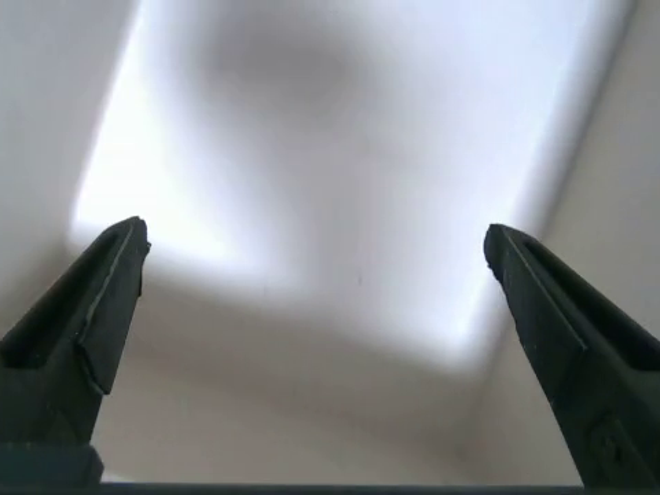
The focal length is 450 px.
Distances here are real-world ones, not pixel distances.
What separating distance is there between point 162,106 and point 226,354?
0.591 ft

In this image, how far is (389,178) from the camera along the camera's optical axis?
1.041ft

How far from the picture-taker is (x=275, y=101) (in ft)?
0.990

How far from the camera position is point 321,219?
0.319m

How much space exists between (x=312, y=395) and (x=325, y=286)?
0.084 m

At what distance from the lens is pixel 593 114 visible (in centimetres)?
31.4

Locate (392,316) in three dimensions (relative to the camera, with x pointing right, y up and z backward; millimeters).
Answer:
(45, -51, -336)

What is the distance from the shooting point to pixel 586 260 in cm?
28.0

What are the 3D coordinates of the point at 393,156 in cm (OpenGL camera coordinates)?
(4.3, 6.3, -31.4)

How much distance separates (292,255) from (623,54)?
0.249 metres

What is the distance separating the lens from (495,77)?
1.015 feet

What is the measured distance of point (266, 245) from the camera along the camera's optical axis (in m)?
0.318

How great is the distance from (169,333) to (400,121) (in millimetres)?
220

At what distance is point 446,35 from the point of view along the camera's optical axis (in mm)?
302

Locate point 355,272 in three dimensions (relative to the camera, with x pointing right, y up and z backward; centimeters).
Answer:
(1.7, -1.8, -32.7)

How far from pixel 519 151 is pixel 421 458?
22.8 cm

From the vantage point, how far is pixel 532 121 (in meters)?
0.316

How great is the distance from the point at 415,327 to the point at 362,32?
0.209 m
